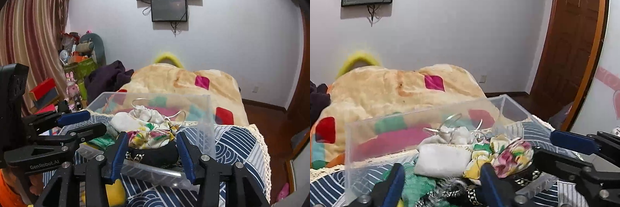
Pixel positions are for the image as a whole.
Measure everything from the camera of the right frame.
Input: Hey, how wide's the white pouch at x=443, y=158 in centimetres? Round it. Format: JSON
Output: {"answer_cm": 4}
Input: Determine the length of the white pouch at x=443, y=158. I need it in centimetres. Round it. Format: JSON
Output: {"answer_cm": 6}
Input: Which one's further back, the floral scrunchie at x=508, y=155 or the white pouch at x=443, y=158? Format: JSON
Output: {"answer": "white pouch"}
